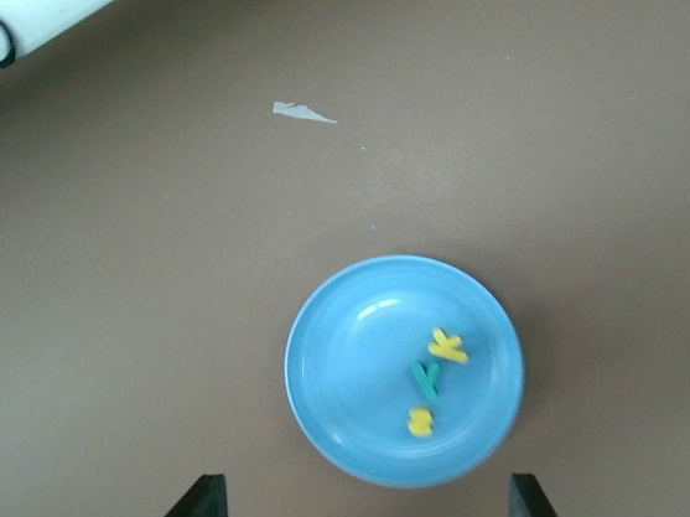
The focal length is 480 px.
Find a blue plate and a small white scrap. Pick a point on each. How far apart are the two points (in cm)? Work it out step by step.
Blue plate: at (359, 335), depth ≈ 41.1 cm
Small white scrap: at (292, 110), depth ≈ 39.3 cm
Gap across the image ≈ 19.3 cm
Depth gap = 41.1 − 39.3 = 1.8 cm
Straight-line distance = √(gap across the image² + depth gap²) = √(19.3² + 1.8²) = 19.4 cm
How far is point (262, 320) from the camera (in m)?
0.42
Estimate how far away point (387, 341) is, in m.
0.41
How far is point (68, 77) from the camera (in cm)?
40.2
